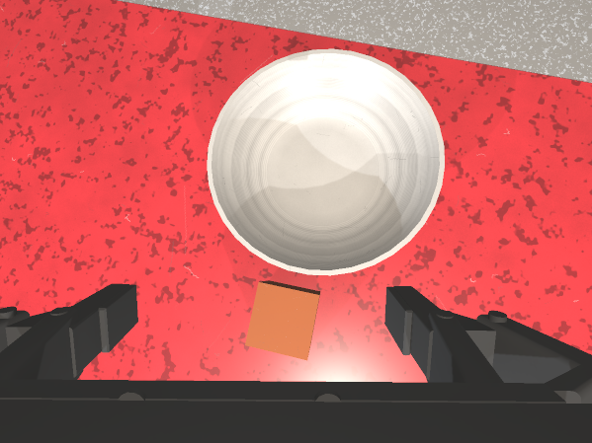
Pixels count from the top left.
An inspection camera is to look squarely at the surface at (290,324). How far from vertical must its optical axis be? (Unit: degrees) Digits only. 0
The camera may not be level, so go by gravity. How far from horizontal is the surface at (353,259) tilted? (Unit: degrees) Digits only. 58
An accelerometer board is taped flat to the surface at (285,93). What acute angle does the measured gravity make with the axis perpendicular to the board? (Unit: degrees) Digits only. 46
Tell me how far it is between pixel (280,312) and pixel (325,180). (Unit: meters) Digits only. 0.097
